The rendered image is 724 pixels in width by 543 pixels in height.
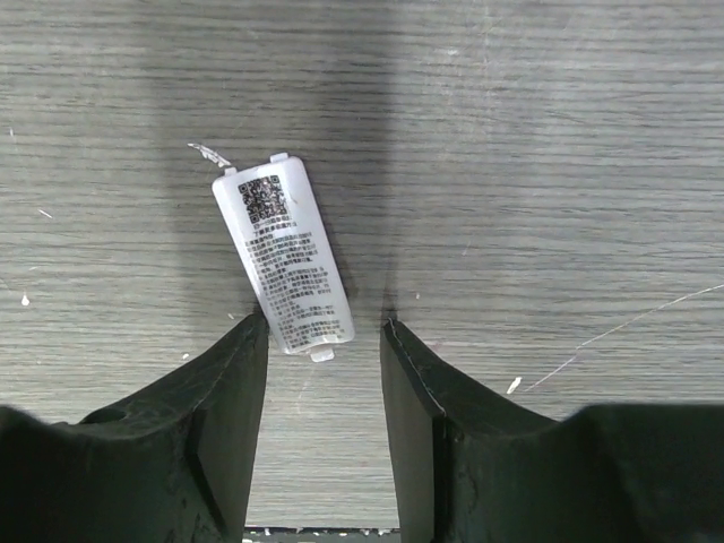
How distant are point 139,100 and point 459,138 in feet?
0.249

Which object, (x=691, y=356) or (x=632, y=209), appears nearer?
(x=632, y=209)

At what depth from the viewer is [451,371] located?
0.100m

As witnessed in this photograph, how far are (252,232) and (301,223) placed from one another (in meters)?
0.013

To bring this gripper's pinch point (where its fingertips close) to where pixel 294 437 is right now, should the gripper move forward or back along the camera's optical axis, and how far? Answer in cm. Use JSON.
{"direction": "forward", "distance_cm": 3.3}

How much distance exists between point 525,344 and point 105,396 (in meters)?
0.143

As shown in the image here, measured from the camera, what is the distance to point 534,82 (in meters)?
0.114

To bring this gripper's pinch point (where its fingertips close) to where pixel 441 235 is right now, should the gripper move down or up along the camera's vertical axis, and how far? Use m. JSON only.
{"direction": "up", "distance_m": 0.027}

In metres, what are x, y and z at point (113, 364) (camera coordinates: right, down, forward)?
(-0.082, 0.031, 0.156)

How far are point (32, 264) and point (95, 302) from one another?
0.020 meters

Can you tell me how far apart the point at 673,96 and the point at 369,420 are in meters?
0.133

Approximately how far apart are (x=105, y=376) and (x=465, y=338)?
120mm

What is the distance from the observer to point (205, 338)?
15.2 centimetres

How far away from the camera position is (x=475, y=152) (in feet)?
0.403

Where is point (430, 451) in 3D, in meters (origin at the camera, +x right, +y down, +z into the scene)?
(0.010, 0.026, 0.072)

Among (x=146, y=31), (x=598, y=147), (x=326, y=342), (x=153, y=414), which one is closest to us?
(x=153, y=414)

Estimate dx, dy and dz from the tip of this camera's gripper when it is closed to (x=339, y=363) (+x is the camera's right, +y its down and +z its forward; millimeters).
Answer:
(5, 13, 13)

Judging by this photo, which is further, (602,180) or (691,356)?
(691,356)

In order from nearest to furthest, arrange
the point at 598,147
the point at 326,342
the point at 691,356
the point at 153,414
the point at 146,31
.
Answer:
the point at 153,414, the point at 146,31, the point at 598,147, the point at 326,342, the point at 691,356

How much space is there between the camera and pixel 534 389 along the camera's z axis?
0.174 meters

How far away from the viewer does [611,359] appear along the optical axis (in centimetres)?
16.7

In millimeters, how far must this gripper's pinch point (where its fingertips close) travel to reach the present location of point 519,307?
60

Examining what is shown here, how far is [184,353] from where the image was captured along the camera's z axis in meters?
0.155

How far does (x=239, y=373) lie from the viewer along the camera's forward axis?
0.099 m

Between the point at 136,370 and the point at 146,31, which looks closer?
the point at 146,31

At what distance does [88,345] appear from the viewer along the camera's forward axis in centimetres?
15.0

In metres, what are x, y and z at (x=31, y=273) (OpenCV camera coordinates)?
(-0.095, 0.001, 0.134)
